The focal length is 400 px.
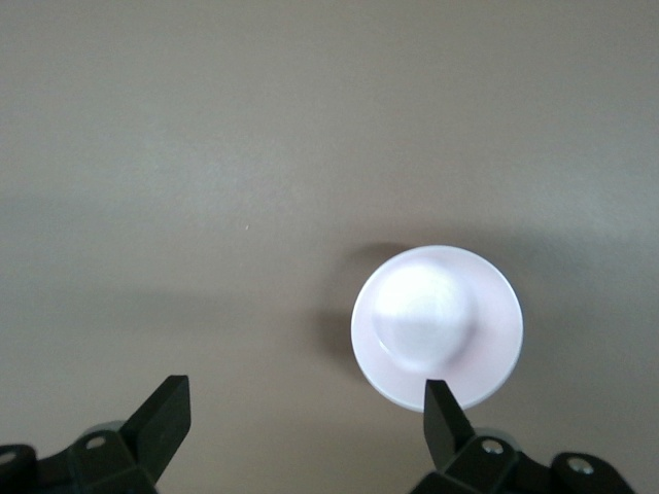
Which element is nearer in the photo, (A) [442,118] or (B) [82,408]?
(A) [442,118]

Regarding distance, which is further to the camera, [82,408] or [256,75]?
[82,408]

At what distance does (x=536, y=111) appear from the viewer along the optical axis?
1.014 ft

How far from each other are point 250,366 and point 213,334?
0.041 m

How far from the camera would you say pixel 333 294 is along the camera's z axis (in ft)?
1.077

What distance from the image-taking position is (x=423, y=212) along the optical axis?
0.320 meters

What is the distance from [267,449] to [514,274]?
0.255 meters

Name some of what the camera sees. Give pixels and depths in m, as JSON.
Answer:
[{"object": "pink bowl", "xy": [437, 325], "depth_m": 0.316}]

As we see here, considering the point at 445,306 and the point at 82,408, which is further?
the point at 82,408

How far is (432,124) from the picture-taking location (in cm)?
31.3

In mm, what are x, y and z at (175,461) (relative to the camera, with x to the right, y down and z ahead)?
(-137, 184, 346)

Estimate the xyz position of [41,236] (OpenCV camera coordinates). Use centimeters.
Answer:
(-24.4, -1.3, 33.1)

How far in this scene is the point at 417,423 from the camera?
0.336 meters

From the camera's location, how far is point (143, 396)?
0.341 meters

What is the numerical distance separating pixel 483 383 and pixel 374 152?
0.194 m

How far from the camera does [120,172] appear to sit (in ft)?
1.064

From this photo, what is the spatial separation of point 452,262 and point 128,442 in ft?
0.782

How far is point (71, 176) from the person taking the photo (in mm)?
326
